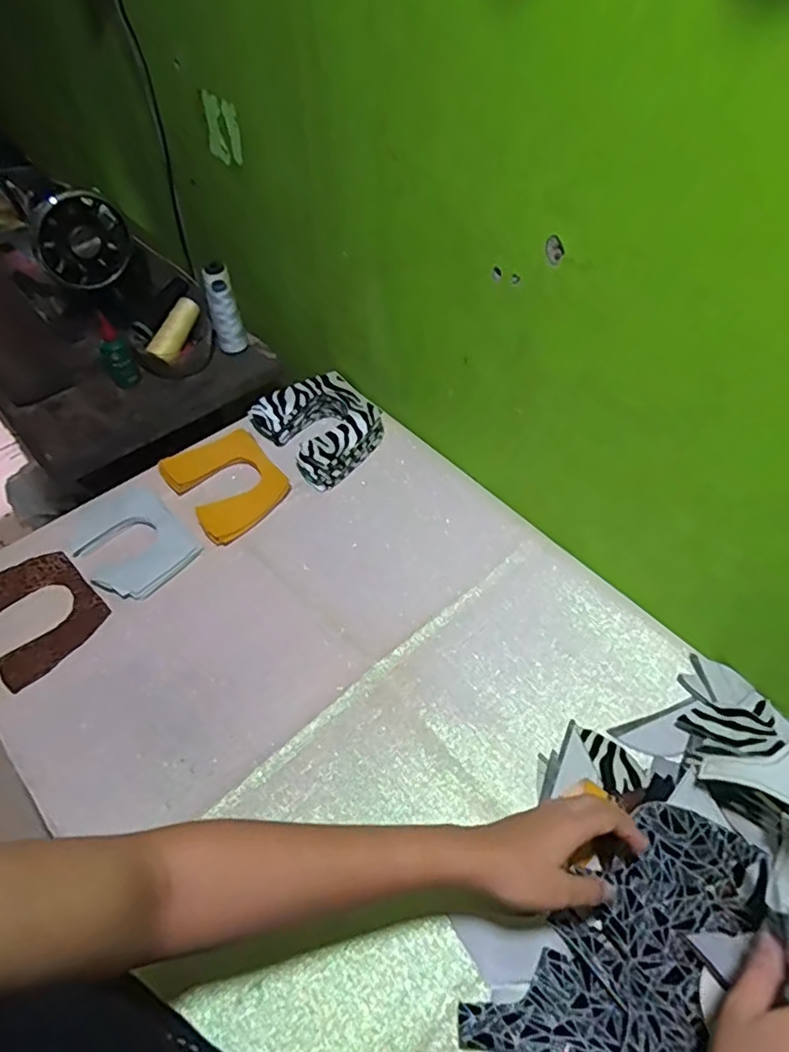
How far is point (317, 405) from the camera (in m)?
0.825
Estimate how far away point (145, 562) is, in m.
0.744
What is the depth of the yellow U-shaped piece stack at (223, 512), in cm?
80.3
